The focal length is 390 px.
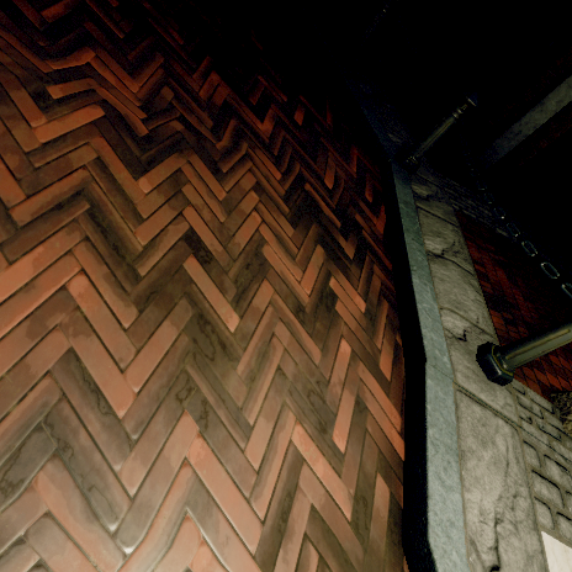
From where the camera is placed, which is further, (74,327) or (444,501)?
(444,501)

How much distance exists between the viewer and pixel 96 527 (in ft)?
4.28

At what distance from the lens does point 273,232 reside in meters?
2.58

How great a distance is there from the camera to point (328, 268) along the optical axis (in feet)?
8.88

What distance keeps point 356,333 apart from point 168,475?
140 centimetres

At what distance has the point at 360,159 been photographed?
3.99 m

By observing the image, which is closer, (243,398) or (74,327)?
(74,327)

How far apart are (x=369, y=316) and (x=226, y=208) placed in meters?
1.18

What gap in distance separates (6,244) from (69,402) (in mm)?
698

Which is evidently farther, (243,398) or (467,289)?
(467,289)

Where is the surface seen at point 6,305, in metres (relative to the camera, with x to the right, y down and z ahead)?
(-1.03, 0.07, 1.50)

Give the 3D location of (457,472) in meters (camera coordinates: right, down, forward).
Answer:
(0.91, 0.98, 2.08)

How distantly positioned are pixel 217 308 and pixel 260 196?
1032 millimetres

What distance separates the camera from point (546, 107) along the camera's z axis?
5.53 metres

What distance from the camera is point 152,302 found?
1.83 metres

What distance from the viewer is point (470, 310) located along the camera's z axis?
10.4 feet

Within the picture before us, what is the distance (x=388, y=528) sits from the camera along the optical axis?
1883 millimetres

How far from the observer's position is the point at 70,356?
153 centimetres

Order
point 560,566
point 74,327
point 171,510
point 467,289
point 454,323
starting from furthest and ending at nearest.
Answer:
point 467,289 → point 454,323 → point 560,566 → point 74,327 → point 171,510

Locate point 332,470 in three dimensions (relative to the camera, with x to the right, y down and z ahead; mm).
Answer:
(222, 867, 1878)

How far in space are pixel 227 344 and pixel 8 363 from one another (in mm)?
859

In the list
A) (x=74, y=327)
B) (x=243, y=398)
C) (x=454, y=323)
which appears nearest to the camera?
(x=74, y=327)

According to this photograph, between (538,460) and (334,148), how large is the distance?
3011 millimetres
